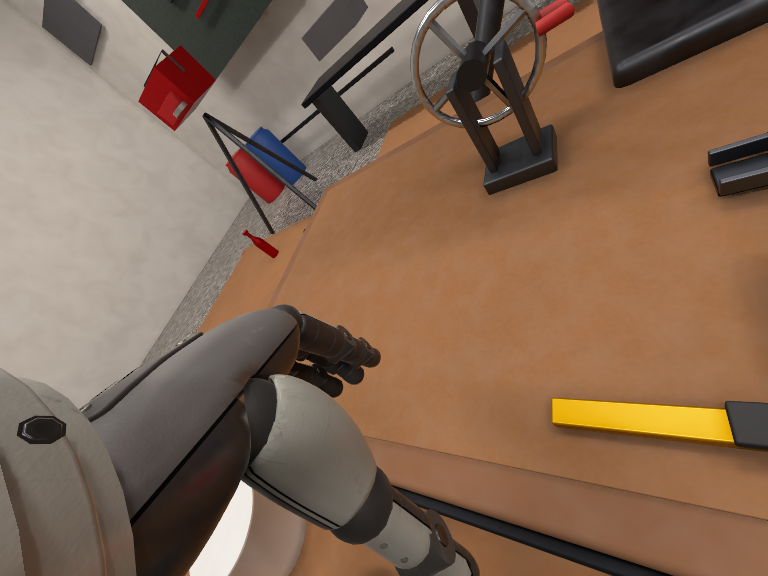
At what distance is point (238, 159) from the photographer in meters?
4.76

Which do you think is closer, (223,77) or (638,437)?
(638,437)

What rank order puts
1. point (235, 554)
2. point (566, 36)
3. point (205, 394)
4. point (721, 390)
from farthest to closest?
point (566, 36) > point (235, 554) > point (721, 390) > point (205, 394)

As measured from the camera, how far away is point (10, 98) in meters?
4.31

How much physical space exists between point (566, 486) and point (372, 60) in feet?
15.32

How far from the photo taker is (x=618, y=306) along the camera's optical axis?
359 millimetres

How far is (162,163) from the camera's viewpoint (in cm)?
558.3

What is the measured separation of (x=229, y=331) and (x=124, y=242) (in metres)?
6.41

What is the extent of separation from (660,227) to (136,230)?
6.50 m

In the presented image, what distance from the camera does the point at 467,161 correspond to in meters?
0.71

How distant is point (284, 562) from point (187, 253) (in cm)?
560.3

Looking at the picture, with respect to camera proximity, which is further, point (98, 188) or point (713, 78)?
point (98, 188)

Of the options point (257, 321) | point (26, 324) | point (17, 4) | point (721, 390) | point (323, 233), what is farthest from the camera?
point (17, 4)

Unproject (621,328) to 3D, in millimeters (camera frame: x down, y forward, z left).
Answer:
(44, 345, -258)

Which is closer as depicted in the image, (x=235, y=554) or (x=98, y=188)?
(x=235, y=554)

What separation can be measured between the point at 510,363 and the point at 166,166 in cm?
695.0

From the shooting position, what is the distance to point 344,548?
1.26 m

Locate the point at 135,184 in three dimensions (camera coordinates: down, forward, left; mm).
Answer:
(-1702, 5235, 4086)

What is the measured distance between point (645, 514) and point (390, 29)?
131.02 inches

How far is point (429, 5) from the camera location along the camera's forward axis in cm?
331.1

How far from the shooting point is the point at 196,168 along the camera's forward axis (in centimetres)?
600.4

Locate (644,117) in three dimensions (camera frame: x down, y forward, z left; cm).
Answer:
(-25.4, 47.4, -38.8)

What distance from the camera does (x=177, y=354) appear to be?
0.07 metres
